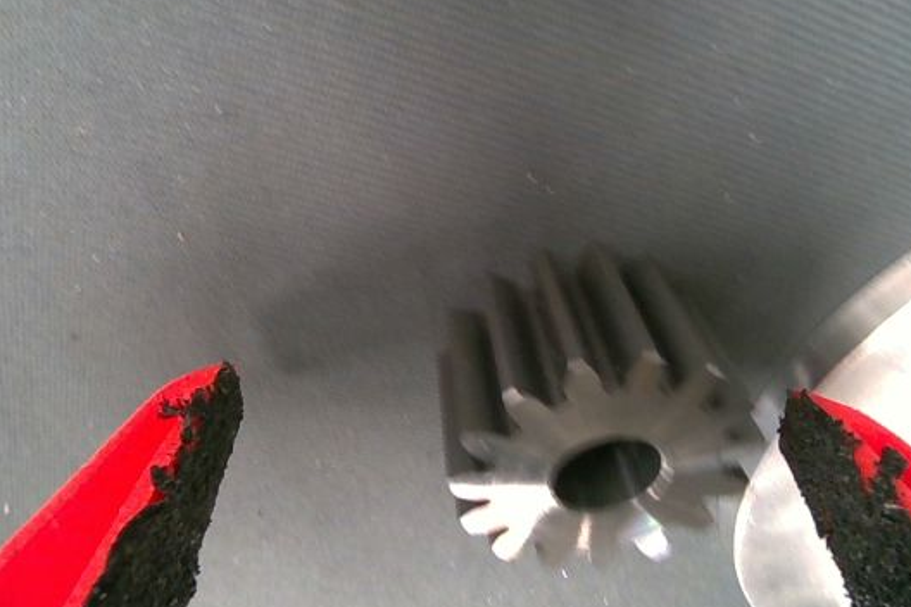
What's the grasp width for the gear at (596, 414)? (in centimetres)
Approximately 4 centimetres.

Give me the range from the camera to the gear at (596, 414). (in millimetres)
79 millimetres from the camera.

